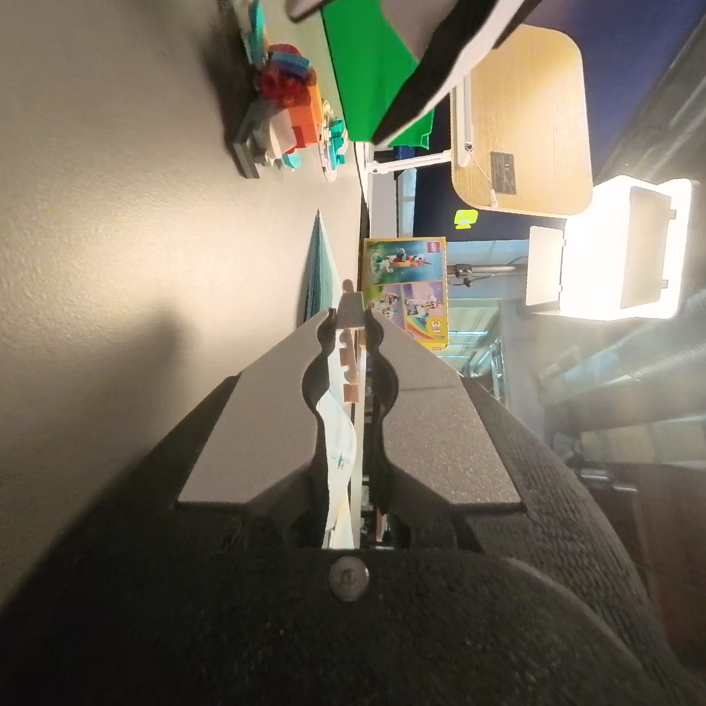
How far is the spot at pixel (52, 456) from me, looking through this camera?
Approx. 6.7 centimeters

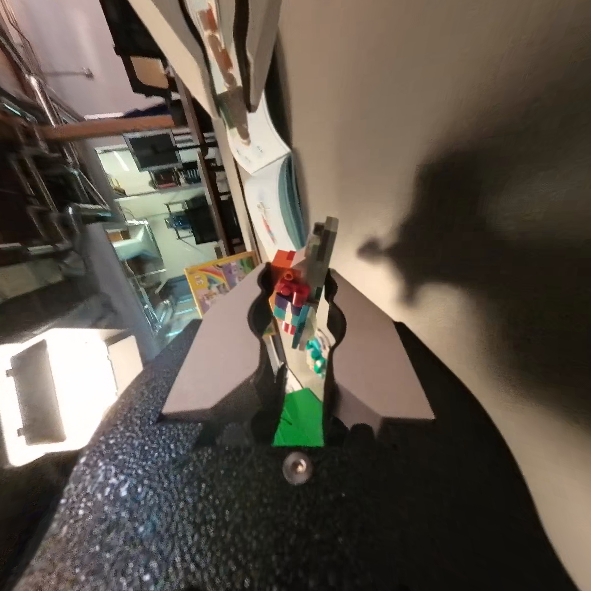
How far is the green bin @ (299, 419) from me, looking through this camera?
Approx. 33.7 centimeters

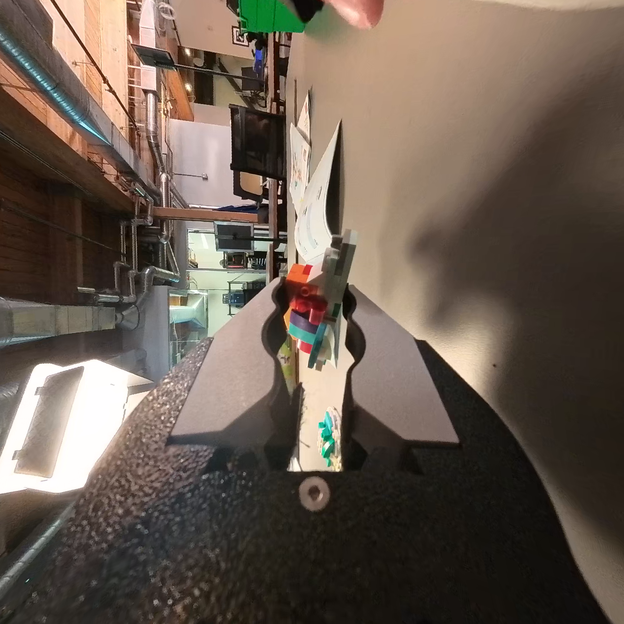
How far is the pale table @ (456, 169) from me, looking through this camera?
Approx. 11.1 centimeters

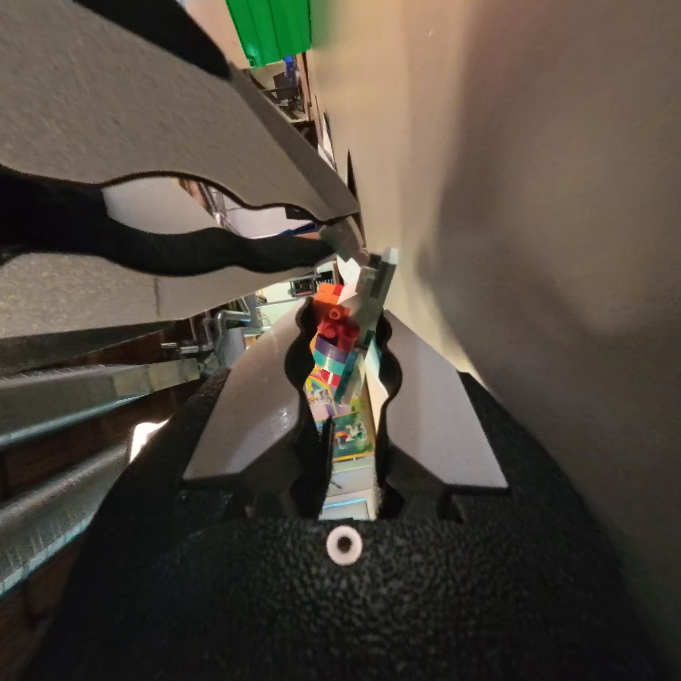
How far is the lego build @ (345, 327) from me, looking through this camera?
Approx. 12.8 centimeters

